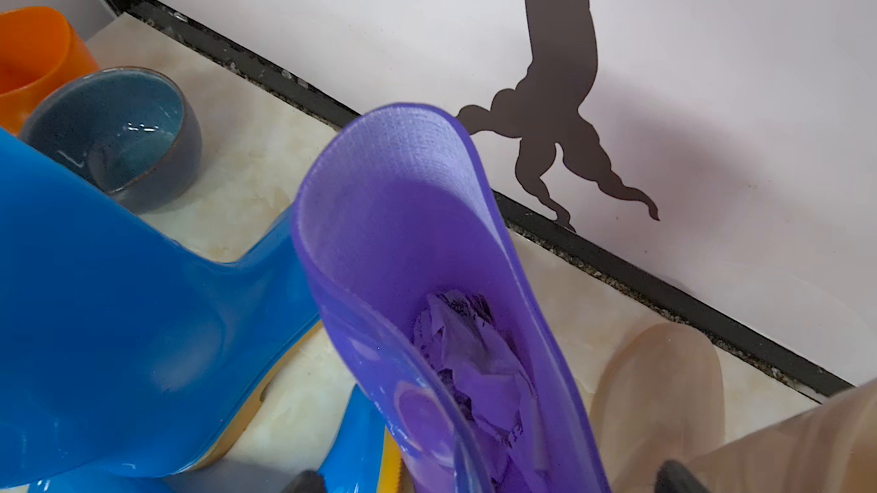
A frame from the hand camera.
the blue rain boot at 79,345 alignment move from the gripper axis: 7.6 inches left; 1.6 inches down
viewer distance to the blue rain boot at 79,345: 7.9 inches
